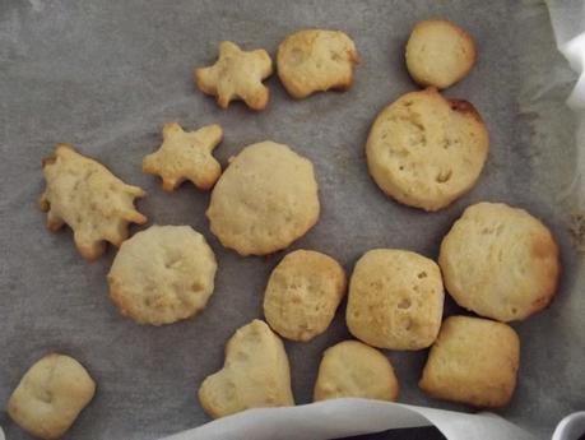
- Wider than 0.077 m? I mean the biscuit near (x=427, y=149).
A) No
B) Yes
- A) No
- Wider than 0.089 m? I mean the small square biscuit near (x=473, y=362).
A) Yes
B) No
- B) No
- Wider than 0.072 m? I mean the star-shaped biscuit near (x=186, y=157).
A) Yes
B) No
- B) No
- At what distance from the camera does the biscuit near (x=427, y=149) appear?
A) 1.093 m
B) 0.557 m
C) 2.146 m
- B) 0.557 m
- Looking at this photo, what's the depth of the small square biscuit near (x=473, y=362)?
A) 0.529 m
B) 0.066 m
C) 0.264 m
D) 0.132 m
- A) 0.529 m
